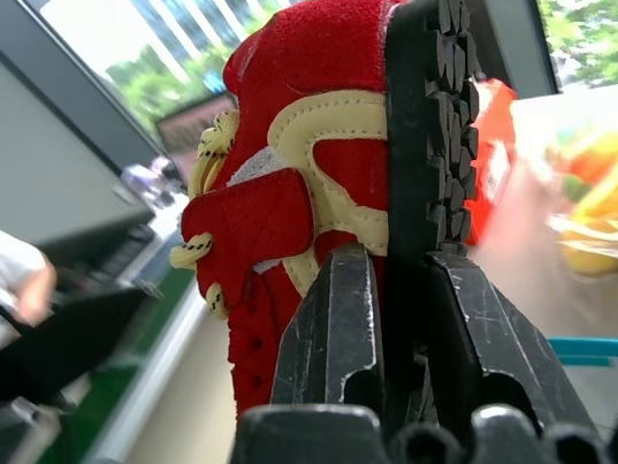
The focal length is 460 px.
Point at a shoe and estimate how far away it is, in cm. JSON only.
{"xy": [349, 144], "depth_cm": 10.3}
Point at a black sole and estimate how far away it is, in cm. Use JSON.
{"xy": [430, 47], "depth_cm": 9.2}
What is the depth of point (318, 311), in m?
0.072
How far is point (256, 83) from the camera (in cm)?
11.5
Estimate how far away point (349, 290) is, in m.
0.075
